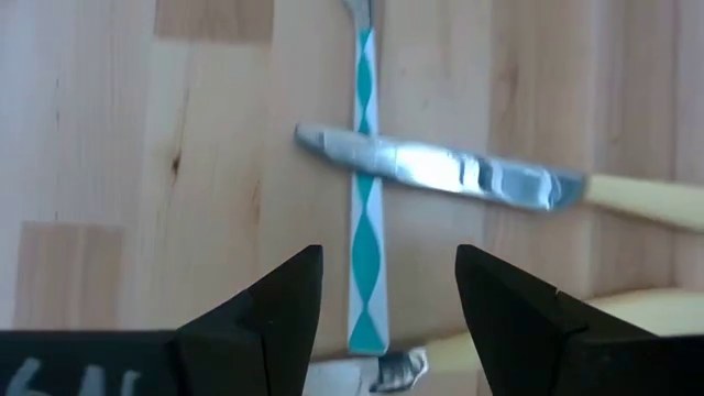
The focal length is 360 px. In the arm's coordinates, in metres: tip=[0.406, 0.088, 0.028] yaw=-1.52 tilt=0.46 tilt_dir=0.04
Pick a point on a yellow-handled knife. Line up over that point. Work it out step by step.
Yellow-handled knife: at (462, 177)
Where the gripper would land: (384, 257)
Offset right in the picture: about 0.030 m
Offset up in the picture: about 0.030 m
Picture right, in the arm's axes = (cos(yaw), sin(yaw)) = (cos(-1.52), sin(-1.52)) = (0.051, -0.999)
Picture up, in the arm's axes = (-sin(yaw), cos(yaw)) = (0.999, 0.051)
Move = offset right * picture right + offset up * picture up = 0.030 * (0.051, -0.999) + 0.030 * (0.999, 0.051) = (0.032, -0.028) m
New position = tip + move = (0.406, 0.088) + (0.032, -0.028) = (0.438, 0.060) m
Length of the move = sqrt(0.032^2 + (-0.028)^2) = 0.043 m
Lined up before moving (within 0.02 m)? 0.043 >= 0.02, so no
